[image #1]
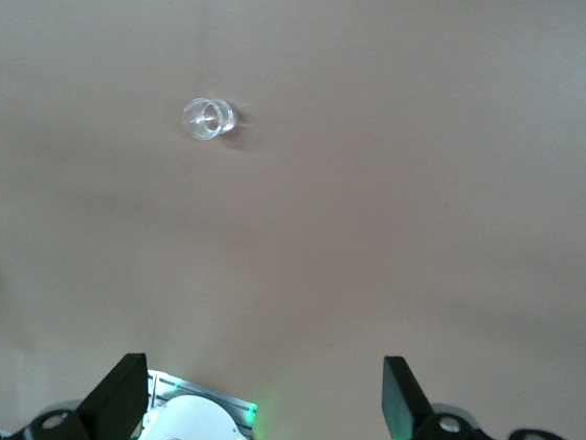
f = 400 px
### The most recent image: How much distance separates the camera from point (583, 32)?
43.3 cm

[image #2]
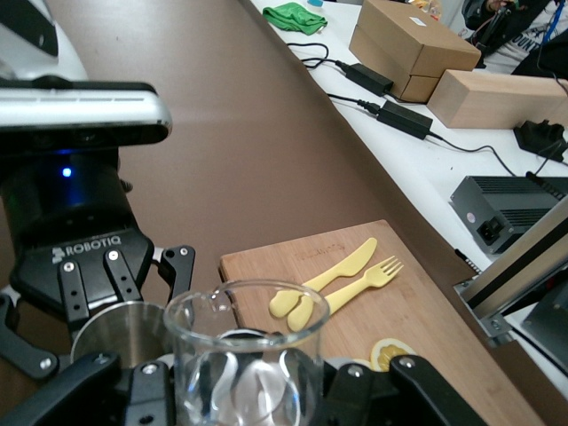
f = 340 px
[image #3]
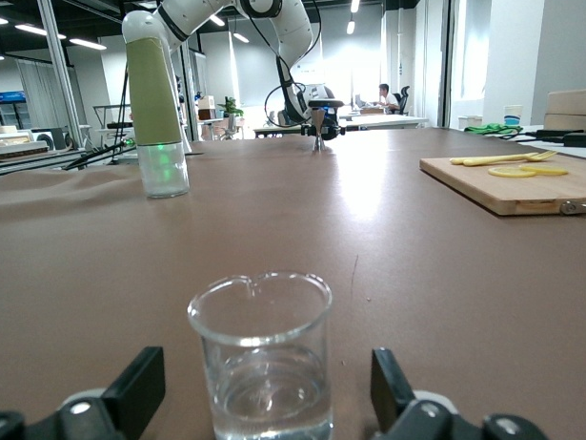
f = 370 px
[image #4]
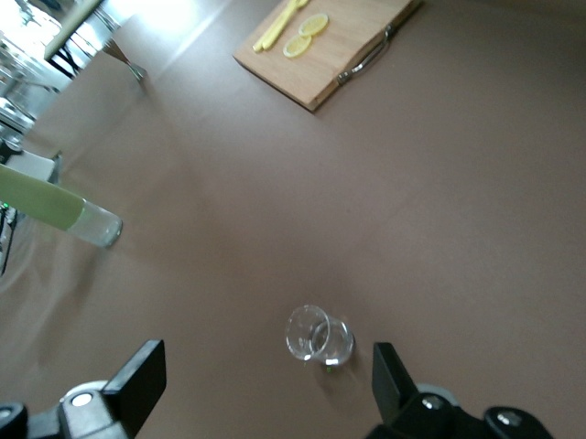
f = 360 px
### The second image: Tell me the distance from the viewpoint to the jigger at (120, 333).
19.0 cm

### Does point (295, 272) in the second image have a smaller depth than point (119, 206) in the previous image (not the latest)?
Yes

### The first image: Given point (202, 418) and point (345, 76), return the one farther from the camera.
Point (202, 418)

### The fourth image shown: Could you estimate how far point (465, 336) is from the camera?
30.9 cm

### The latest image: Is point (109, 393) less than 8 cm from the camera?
No

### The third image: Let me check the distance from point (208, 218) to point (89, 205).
23.3 cm

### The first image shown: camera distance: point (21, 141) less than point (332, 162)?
No

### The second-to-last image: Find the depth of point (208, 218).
44.9 cm

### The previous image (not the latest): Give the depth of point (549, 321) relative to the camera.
20.1 cm

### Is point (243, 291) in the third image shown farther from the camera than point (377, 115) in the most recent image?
No

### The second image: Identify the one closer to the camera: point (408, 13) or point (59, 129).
Point (59, 129)

